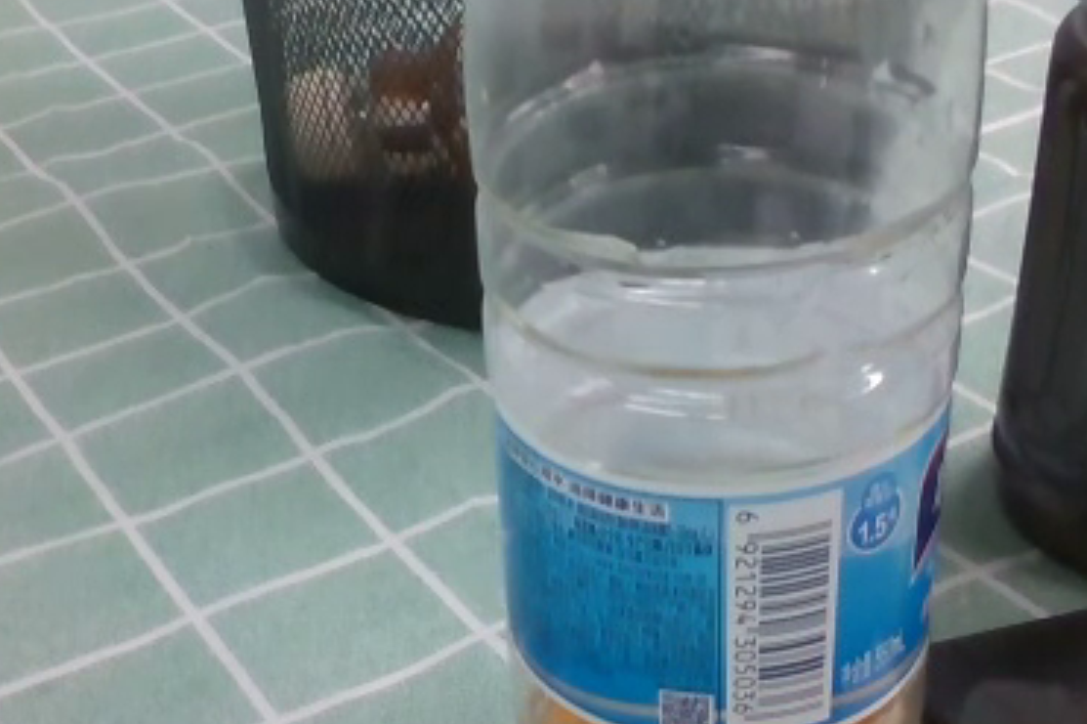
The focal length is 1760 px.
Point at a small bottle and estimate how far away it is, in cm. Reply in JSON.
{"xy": [728, 7], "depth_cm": 19.9}
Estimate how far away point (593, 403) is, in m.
0.219
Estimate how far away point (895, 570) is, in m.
0.231
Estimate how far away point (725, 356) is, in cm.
21.2
